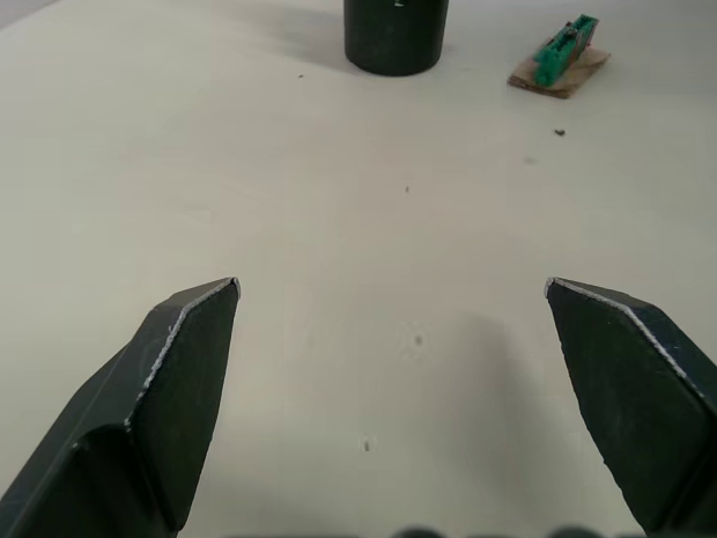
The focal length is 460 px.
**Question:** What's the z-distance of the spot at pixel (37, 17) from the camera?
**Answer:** 260mm

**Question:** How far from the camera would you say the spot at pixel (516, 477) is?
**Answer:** 92mm

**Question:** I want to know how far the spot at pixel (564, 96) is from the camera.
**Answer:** 200mm

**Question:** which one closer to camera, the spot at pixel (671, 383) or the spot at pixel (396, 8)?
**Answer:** the spot at pixel (671, 383)

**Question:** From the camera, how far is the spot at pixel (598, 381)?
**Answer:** 81mm

